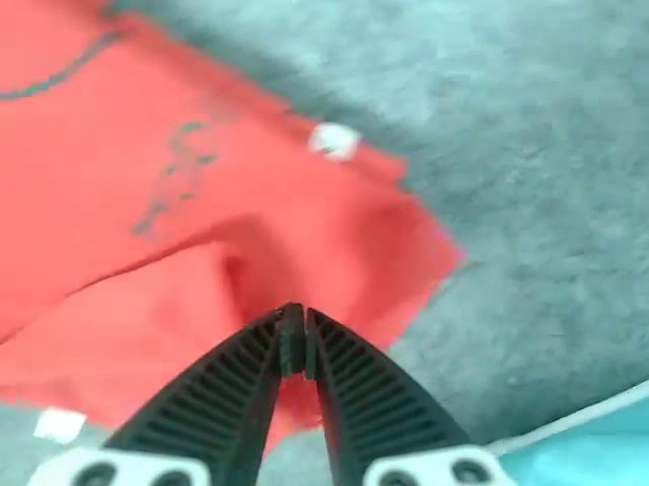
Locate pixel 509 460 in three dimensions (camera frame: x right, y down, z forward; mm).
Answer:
(64, 80, 168)

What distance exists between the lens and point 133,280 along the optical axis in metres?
0.163

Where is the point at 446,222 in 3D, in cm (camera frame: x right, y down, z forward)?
(4.0, -0.8, 16.5)

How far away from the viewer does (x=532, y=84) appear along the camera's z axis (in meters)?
0.145

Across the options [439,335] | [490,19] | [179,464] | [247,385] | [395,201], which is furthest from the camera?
[439,335]

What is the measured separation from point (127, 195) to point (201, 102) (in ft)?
0.140

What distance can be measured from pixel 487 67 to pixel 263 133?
74mm

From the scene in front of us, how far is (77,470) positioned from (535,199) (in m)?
0.151

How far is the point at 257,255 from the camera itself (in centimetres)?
16.2

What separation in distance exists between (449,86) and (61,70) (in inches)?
4.77

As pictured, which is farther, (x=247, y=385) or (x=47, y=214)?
(x=47, y=214)

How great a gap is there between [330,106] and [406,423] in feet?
0.332

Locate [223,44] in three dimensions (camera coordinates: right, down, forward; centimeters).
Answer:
(-3.4, -6.1, 14.1)

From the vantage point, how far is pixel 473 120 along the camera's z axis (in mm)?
150

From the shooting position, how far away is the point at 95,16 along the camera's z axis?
0.136 m

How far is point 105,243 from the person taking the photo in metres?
0.164

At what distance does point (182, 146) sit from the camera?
0.151 meters

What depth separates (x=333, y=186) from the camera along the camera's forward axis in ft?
0.510

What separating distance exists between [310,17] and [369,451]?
12.0 cm

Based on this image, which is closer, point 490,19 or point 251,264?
point 490,19

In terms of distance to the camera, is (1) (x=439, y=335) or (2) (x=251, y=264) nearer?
(2) (x=251, y=264)

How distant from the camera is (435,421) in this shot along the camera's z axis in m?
0.087

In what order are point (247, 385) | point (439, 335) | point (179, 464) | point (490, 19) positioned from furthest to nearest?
point (439, 335) > point (490, 19) > point (247, 385) > point (179, 464)
